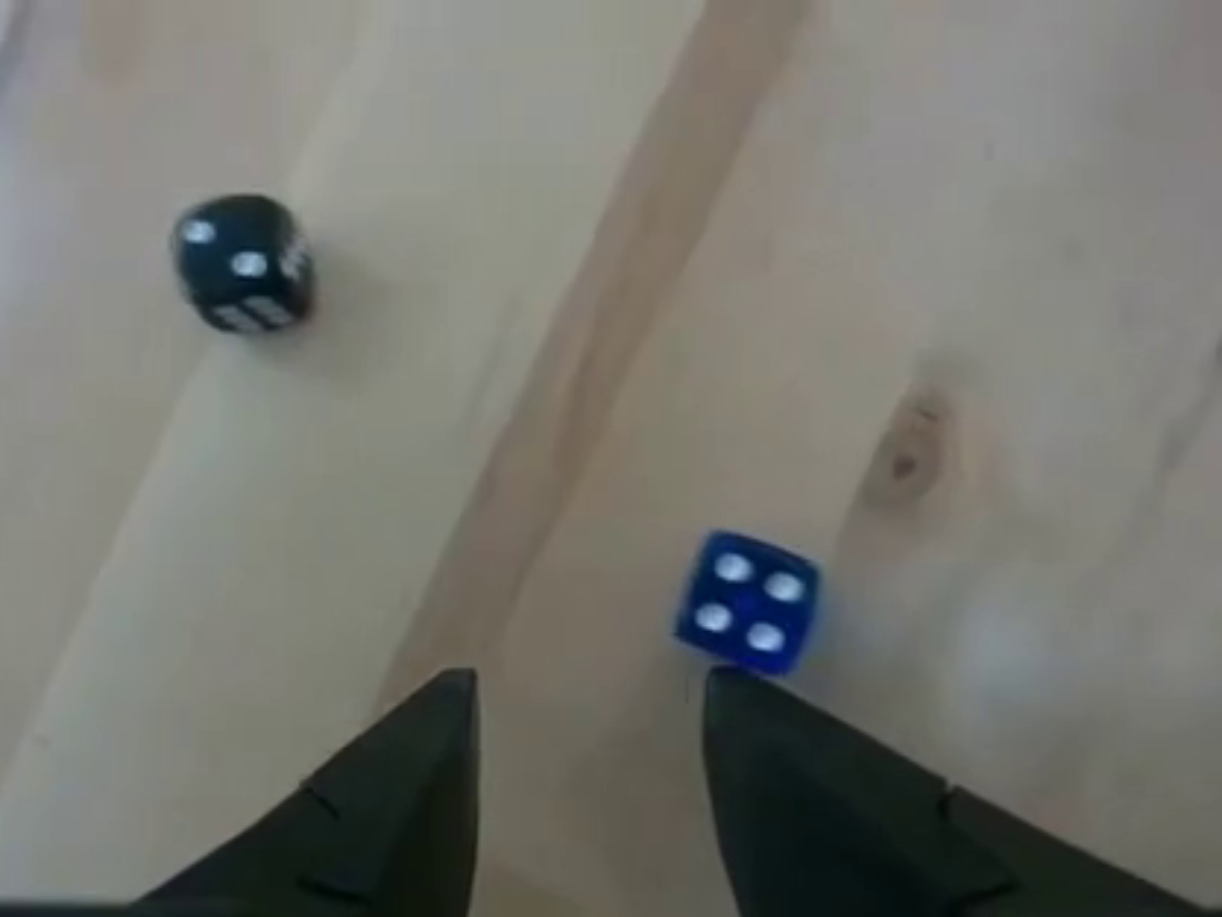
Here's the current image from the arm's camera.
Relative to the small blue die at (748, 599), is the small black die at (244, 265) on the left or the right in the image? left
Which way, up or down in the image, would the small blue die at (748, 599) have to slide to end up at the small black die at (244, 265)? up
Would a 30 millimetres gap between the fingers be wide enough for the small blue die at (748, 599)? yes
